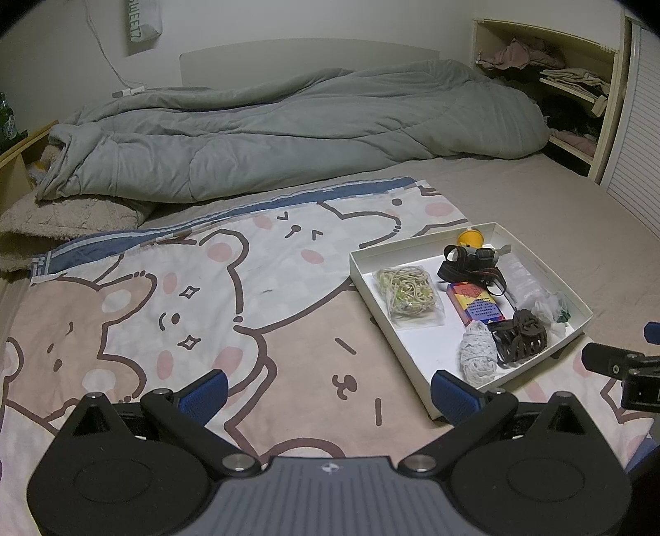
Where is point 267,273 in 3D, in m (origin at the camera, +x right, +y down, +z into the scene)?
(-0.103, -0.045, 0.506)

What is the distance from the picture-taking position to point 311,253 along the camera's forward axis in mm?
544

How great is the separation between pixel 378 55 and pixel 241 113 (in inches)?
29.11

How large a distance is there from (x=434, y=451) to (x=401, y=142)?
0.935 m

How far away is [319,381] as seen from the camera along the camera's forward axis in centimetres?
36.7

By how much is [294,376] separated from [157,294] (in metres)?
0.297

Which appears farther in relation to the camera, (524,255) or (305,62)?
(305,62)

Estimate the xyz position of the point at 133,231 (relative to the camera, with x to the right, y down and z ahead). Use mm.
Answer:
(-448, -159, 590)

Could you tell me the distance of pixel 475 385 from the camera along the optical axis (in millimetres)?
333

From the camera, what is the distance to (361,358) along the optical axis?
39.2 centimetres

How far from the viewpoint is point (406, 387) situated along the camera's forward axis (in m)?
0.359

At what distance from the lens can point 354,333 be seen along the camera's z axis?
0.421 m

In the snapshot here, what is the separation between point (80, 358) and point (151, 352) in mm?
142

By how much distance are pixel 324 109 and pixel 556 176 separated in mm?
905

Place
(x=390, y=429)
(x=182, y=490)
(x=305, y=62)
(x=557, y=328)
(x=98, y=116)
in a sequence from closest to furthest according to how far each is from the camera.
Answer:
(x=182, y=490) → (x=390, y=429) → (x=557, y=328) → (x=98, y=116) → (x=305, y=62)

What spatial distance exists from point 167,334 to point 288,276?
21.8 cm

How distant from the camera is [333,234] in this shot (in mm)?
576

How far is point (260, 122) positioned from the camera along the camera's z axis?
74.3 cm

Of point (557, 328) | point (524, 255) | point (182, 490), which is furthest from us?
point (524, 255)

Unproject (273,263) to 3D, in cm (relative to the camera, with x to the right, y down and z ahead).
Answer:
(-9.5, -6.3, 52.2)

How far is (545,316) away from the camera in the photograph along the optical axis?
37.1cm

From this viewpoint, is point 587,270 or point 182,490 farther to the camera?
point 587,270
